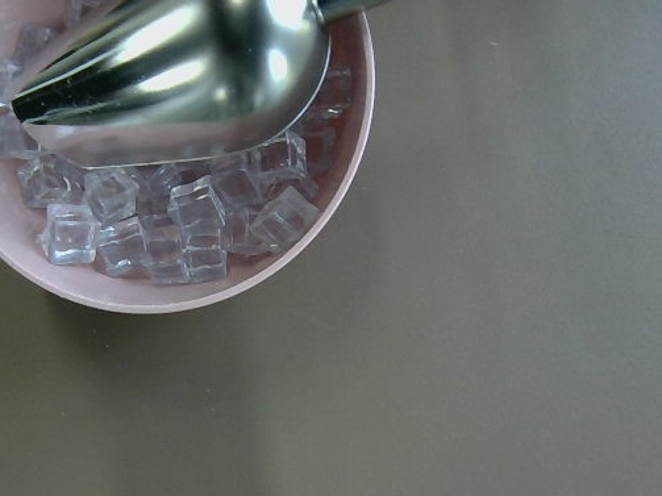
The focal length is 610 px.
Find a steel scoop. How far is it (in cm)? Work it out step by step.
Position in the image: (154, 79)
Edge pixels: (17, 83), (320, 83)
Apparent size = 320 - 17 = 303 px
Actual size ≈ 14.7 cm
Depth = focal length * actual size / apparent size = 610 * 14.7 / 303 = 29.6 cm
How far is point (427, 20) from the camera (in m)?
0.361
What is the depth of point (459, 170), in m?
0.358
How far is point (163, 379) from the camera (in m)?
0.369
